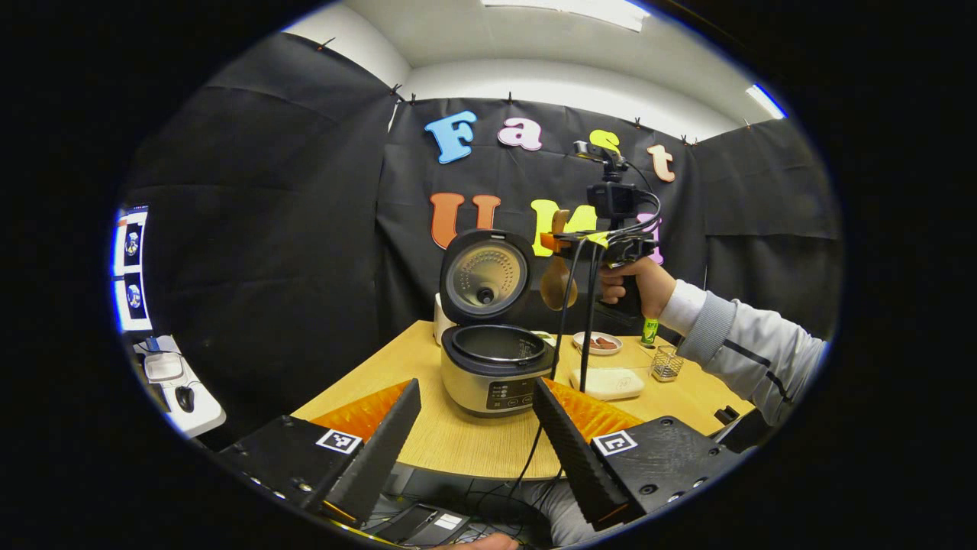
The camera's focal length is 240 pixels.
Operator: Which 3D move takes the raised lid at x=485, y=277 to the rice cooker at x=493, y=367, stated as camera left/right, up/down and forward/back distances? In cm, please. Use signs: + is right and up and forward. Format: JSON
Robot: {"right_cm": 1.5, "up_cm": -17.3, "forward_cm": -18.3}
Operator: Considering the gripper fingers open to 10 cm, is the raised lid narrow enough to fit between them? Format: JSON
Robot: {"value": false}
